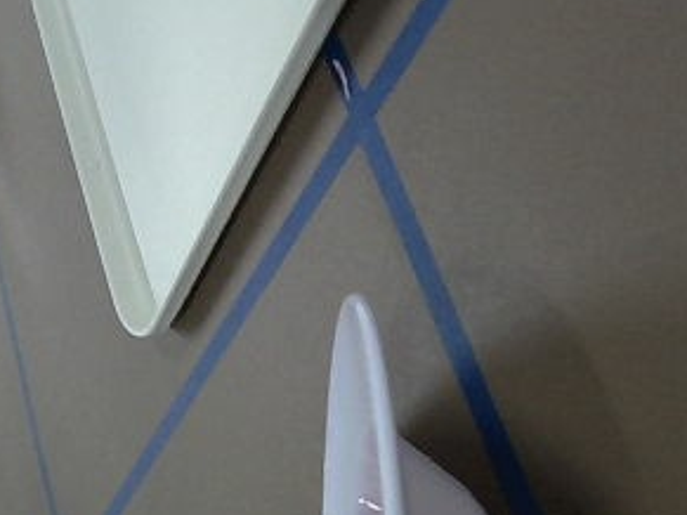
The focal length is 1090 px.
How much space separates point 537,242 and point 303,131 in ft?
0.398

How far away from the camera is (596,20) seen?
0.252 m

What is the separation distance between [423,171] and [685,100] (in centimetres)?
9.3

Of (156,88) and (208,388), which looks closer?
(208,388)

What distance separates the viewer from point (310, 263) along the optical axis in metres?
0.365

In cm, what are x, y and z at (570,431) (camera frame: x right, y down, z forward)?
(5.4, 4.2, 25.9)

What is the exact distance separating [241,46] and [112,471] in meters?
0.249

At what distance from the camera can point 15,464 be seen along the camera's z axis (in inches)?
27.90

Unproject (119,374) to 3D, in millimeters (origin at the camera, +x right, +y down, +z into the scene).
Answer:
(-110, 57, 530)

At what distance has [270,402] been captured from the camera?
1.291 feet

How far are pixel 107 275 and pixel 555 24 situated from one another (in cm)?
28.6

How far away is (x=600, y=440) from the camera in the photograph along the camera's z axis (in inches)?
9.85

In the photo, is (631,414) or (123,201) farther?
(123,201)

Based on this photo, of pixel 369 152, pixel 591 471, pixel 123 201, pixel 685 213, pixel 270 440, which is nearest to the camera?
pixel 685 213

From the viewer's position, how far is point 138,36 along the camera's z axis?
1.600ft

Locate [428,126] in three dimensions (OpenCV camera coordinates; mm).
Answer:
(23, -36, 307)

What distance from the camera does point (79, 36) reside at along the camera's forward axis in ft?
1.836

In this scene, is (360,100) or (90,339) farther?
(90,339)

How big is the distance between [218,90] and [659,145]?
217 mm

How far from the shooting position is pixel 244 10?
0.397 metres

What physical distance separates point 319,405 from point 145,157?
17.2 centimetres

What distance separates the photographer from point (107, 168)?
51.9 cm

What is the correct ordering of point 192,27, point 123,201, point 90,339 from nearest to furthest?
point 192,27 → point 123,201 → point 90,339
